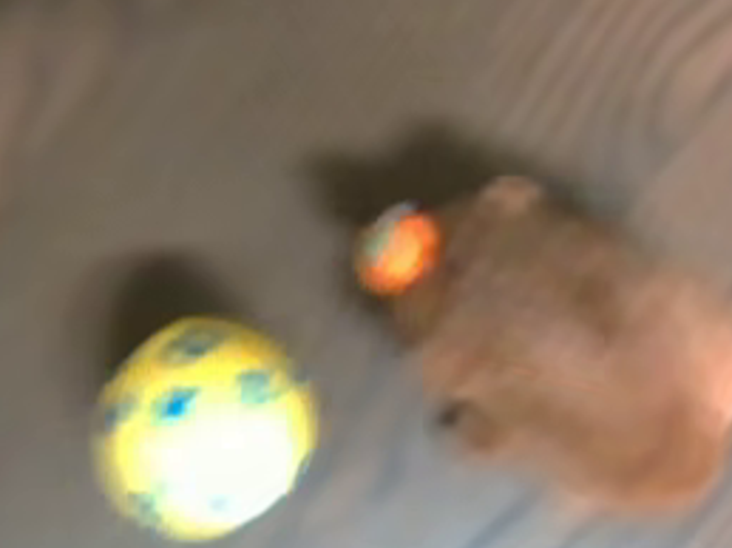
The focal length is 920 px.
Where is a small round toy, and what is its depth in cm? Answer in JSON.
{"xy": [401, 242], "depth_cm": 29.0}
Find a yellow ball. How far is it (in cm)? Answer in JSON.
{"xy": [205, 410], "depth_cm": 27.2}
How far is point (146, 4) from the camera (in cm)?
33.8
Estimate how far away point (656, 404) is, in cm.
26.6
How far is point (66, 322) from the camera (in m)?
0.333
